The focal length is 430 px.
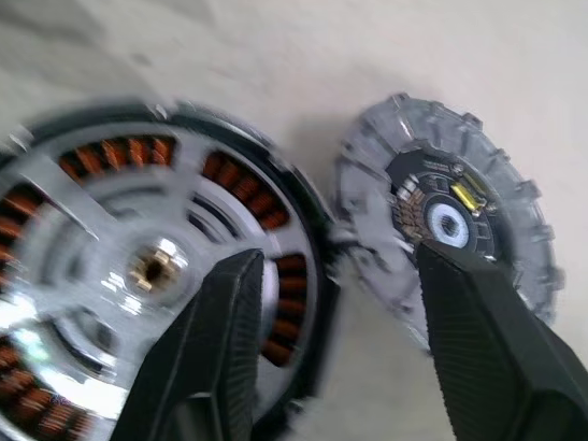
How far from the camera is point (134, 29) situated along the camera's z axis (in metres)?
0.158

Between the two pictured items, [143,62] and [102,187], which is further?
[143,62]

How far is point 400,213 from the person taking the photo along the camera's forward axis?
0.145m

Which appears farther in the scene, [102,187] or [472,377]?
[102,187]

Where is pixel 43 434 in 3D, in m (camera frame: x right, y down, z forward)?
(-0.056, 0.048, 0.095)

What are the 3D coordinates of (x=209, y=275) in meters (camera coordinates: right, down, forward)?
(-0.016, 0.010, 0.079)

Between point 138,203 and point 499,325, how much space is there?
0.093m

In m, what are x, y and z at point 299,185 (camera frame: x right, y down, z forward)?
(0.002, -0.010, 0.125)

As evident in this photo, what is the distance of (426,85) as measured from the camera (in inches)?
7.70

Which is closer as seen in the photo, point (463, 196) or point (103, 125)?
point (103, 125)

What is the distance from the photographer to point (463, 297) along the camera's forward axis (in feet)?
0.237

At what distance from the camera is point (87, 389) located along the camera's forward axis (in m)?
0.101

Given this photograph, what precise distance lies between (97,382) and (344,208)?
82 millimetres

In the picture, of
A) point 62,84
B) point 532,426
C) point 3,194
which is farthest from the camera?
point 62,84

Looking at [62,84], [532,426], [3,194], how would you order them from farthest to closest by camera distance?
[62,84] > [3,194] > [532,426]

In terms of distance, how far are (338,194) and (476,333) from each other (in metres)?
0.075

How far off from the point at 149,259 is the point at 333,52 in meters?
0.124

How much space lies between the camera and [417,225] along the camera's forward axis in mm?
148

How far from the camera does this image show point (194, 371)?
0.198ft

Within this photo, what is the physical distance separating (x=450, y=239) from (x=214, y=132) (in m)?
0.092

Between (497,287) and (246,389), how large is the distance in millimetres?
46

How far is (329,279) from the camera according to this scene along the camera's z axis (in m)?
0.125

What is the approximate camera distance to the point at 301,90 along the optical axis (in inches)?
6.79
